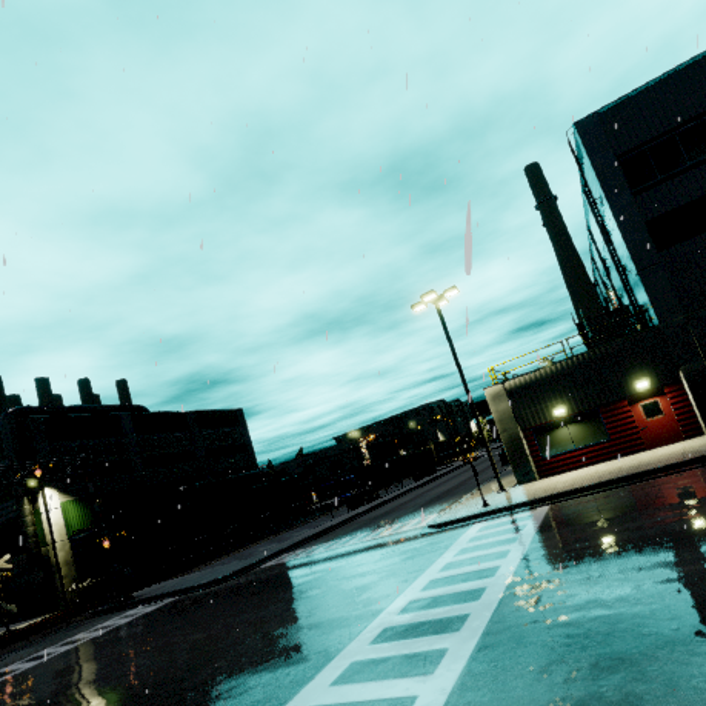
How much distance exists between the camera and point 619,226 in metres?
21.7

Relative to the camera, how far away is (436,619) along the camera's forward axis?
29.6 feet

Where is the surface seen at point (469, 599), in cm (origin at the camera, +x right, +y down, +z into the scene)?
(239, 504, 953)

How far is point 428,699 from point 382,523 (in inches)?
881

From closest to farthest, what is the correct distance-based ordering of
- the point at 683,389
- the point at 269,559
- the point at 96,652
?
the point at 96,652
the point at 683,389
the point at 269,559

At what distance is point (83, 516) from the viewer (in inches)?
1563

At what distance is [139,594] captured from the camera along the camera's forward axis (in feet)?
97.1

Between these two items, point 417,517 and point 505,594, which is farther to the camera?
point 417,517

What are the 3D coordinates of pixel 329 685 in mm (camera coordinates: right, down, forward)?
(-364, 5398, 7556)

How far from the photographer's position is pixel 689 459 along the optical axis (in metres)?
15.3

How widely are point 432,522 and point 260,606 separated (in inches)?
304

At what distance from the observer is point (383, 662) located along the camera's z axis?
7774 mm

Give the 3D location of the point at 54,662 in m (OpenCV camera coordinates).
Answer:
(-10.87, 11.38, 17.57)

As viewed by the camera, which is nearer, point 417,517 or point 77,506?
point 417,517

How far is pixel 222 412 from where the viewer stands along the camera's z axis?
191 feet

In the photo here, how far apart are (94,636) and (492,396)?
20.8 m

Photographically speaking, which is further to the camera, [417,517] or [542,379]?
[417,517]

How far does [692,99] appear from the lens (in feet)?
69.1

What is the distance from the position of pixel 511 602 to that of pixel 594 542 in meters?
3.29

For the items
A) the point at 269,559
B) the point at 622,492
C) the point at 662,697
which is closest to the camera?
the point at 662,697

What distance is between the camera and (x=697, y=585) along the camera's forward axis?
22.4 feet

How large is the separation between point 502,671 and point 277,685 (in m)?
4.25

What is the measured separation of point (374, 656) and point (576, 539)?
6.01 meters
